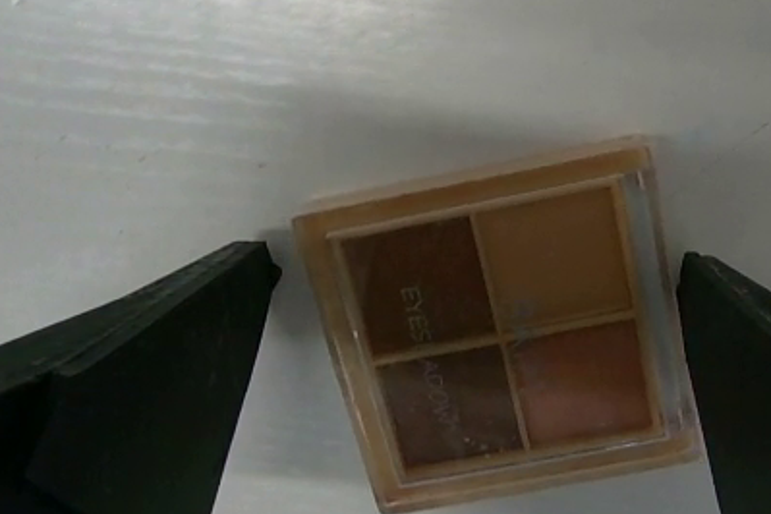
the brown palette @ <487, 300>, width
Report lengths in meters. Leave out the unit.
0.066
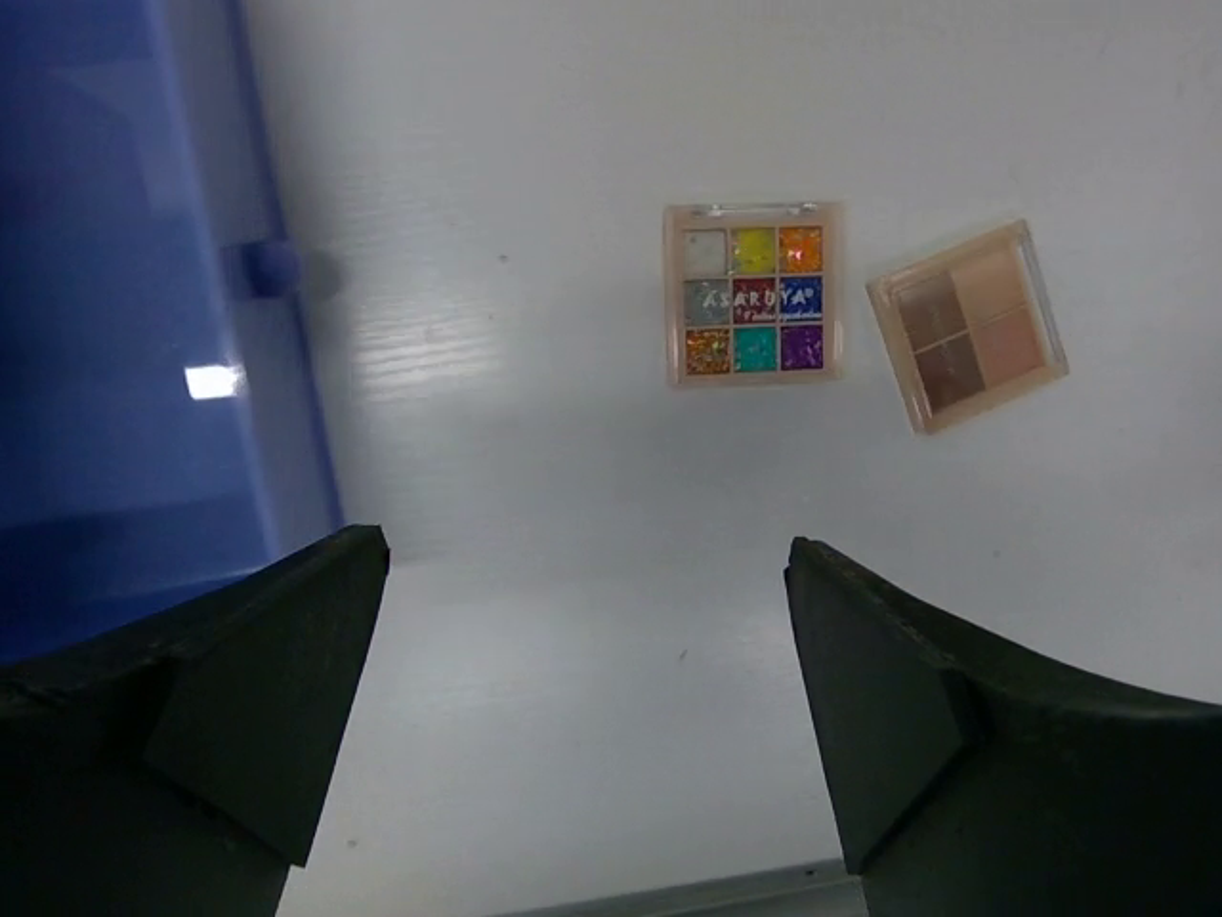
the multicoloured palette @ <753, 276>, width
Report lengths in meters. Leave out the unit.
0.068
